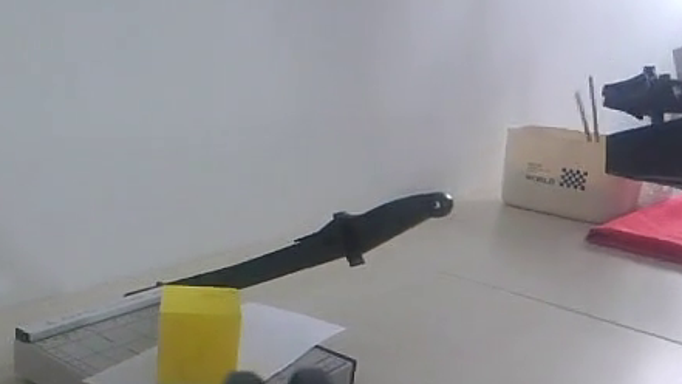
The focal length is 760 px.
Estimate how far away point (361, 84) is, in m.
1.18
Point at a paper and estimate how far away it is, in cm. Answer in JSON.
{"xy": [276, 338], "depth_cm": 67.0}
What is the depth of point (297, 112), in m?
1.08
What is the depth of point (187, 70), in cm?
89.7
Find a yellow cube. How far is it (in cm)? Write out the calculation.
Position in the image: (200, 316)
Opposite edges: (160, 335), (239, 339)
Apparent size = √((239 − 160)² + (339 − 335)²) = 79 px
Actual size ≈ 6.0 cm
Distance = focal length × actual size ÷ apparent size = 760 × 6.0 ÷ 79 = 57.7 cm
